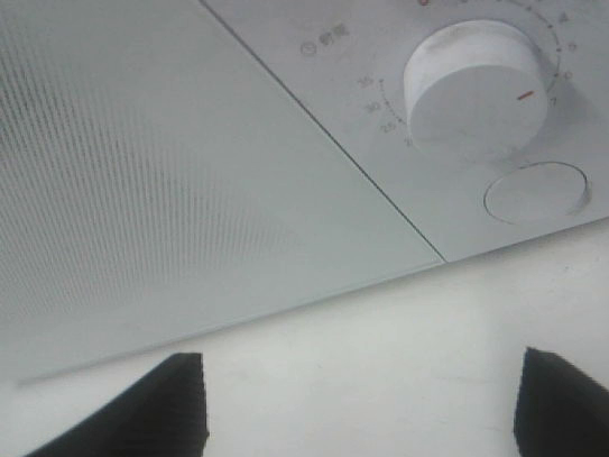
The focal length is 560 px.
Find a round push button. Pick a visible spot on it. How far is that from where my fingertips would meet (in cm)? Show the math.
Where the fingertips would meet: at (359, 393), depth ≈ 12.0 cm
Round push button: at (535, 190), depth ≈ 20.0 cm
Ahead = object depth − fingertip depth = 20.0 − 12.0 = 8.0 cm
Right of the fingertips ≈ 6.3 cm
Down from the fingertips ≈ -5.2 cm
Total distance = √(ahead² + right² + down²) = √(8.0² + 6.3² + (-5.2)²) = 11.4 cm
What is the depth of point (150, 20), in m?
0.142
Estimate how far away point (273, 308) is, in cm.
27.9
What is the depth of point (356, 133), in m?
0.175
